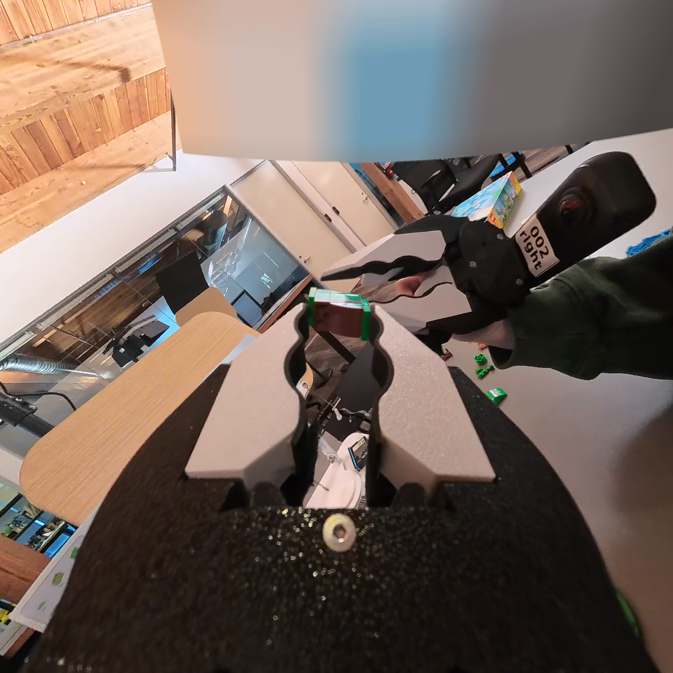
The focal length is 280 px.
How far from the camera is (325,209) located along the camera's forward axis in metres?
4.779

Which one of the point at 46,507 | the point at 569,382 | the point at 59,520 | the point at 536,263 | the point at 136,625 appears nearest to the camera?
the point at 136,625

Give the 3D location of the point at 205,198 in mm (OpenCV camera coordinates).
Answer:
(-1784, -1869, 3837)

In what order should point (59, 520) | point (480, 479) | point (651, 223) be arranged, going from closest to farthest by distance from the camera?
point (480, 479)
point (651, 223)
point (59, 520)

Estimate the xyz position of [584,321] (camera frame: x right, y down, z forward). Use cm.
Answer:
(20.6, -1.2, 23.4)

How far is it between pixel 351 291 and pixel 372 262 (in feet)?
15.405

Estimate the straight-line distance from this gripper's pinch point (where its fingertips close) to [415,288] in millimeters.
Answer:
132

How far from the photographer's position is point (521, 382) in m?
0.382

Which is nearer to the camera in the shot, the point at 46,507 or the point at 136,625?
the point at 136,625

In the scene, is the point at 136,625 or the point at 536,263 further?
the point at 536,263

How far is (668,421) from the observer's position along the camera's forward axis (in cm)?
24.8

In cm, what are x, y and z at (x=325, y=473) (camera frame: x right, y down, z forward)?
(-2.2, 26.7, 55.1)

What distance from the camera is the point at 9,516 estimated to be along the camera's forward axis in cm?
287.9

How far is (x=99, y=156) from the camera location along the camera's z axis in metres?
3.232

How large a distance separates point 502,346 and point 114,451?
41.8 cm

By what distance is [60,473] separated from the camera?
281mm

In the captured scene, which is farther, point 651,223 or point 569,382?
point 651,223

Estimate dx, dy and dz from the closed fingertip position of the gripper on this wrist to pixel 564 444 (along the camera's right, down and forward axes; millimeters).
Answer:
(236, 127, 139)

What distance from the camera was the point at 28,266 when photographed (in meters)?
2.879

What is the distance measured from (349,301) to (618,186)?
151 mm

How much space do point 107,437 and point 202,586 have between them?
370mm

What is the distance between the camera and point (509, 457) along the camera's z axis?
0.066 metres

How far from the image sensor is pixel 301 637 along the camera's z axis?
39 mm

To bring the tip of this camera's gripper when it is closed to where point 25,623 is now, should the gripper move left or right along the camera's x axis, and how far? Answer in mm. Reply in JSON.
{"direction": "left", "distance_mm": 244}

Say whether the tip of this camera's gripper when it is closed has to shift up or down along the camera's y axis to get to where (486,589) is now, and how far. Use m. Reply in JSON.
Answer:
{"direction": "down", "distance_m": 0.054}

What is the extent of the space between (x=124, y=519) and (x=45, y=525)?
15.185ft

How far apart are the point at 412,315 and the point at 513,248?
0.111m
